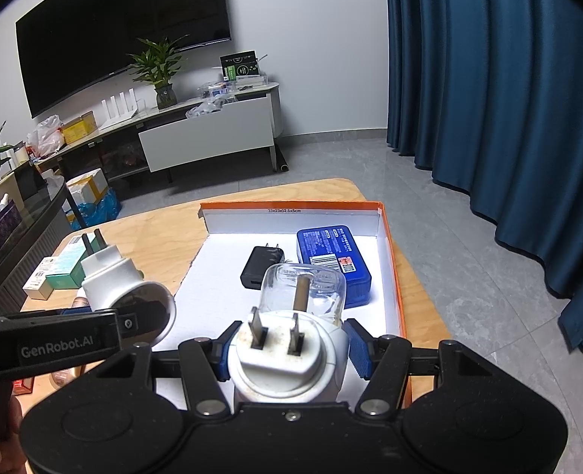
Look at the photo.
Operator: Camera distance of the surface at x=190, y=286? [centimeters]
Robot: About 30.1 centimeters.
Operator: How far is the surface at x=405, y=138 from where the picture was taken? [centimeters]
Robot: The surface at x=405, y=138 sits about 143.9 centimeters away.
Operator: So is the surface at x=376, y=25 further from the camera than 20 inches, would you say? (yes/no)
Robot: yes
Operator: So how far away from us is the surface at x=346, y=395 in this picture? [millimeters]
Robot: It's about 189 millimeters away.
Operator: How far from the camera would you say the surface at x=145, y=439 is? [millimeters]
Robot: It's roughly 39 millimeters from the lens.
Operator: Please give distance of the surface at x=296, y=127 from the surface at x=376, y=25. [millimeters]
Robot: About 836 millimeters apart.
